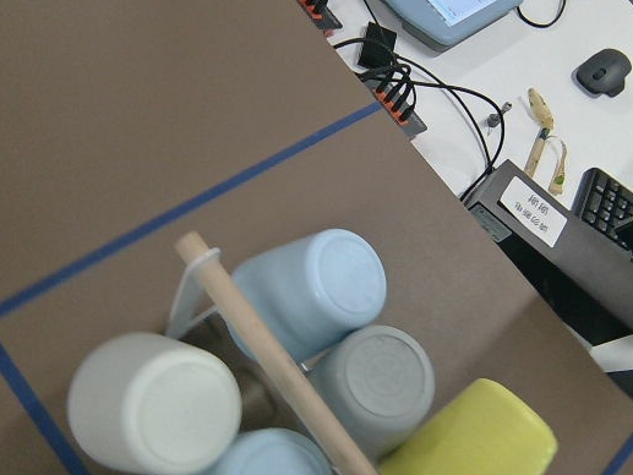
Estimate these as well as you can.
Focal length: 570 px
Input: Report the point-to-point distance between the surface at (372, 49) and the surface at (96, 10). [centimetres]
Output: 33.9
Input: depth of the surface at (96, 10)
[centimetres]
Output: 52.6
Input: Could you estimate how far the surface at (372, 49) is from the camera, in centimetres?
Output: 72.4
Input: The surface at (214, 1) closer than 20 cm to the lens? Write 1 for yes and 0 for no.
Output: 0
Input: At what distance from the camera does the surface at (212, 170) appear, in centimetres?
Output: 49.8
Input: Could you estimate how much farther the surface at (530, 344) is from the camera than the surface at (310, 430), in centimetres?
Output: 25.5
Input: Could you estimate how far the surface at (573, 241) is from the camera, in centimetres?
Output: 63.2
